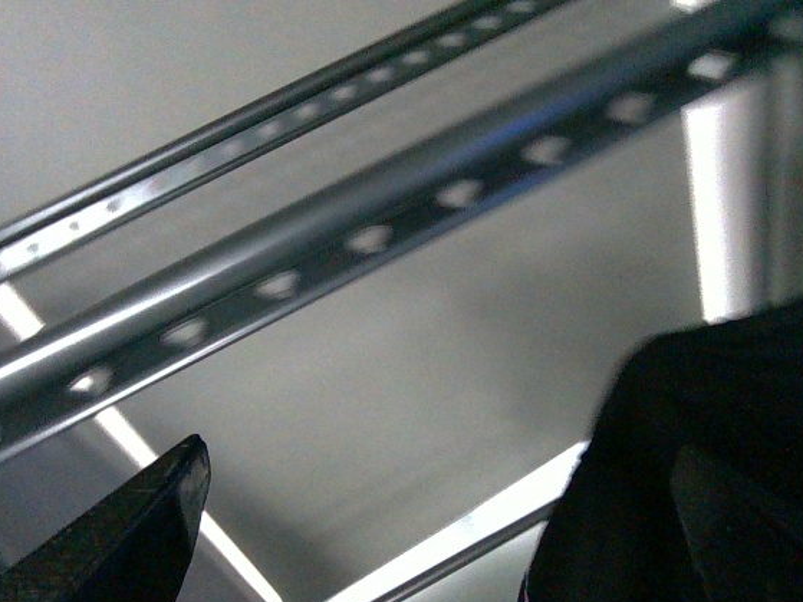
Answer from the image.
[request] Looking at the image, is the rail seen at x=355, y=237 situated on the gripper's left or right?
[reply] Left.
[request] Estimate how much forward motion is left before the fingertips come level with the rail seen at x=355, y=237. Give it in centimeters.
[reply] Approx. 22 centimeters.
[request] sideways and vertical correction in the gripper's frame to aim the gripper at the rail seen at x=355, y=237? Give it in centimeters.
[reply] 2 centimeters to the left, then 3 centimeters down.
